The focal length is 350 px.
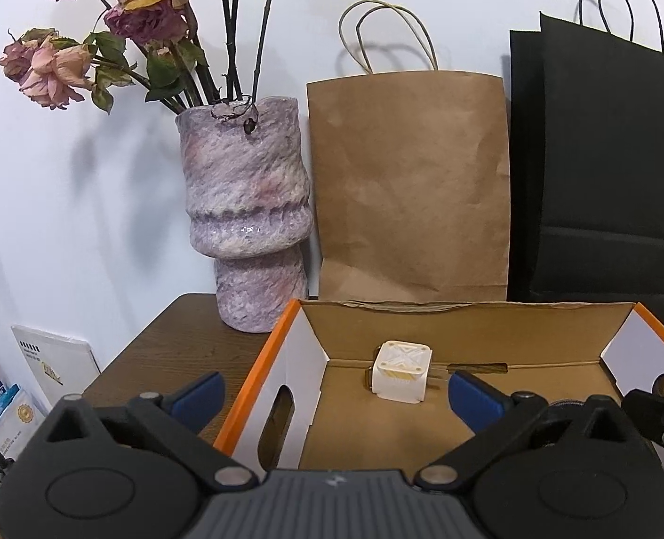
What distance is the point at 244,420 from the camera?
0.173 metres

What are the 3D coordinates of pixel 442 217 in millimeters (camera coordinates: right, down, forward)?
(106, -51, 325)

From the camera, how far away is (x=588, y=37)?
0.646 feet

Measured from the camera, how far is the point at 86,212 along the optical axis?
49.4 centimetres

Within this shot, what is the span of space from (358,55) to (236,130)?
0.571ft

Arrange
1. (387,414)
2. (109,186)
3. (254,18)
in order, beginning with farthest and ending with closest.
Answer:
(109,186) > (254,18) > (387,414)

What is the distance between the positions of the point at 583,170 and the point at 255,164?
0.293 m

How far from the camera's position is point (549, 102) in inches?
9.11

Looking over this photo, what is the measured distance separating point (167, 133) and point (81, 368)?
620mm

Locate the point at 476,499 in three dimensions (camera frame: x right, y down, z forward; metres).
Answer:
(0.025, 0.040, 0.047)

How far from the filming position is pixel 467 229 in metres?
0.323

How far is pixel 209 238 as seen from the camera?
319 millimetres

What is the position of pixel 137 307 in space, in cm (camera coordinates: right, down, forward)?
(-34.3, 6.3, 55.1)

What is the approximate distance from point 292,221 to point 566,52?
306mm

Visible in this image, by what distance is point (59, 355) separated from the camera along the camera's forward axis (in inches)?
26.44

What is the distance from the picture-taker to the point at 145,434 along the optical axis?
2.84 inches

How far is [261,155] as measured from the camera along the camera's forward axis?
0.295 meters

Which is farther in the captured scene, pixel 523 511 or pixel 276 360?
pixel 276 360

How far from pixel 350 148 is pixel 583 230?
9.47 inches

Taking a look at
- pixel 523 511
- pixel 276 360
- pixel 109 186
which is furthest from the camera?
pixel 109 186

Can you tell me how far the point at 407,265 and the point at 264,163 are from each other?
0.562 feet

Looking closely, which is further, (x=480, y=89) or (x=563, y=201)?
(x=480, y=89)
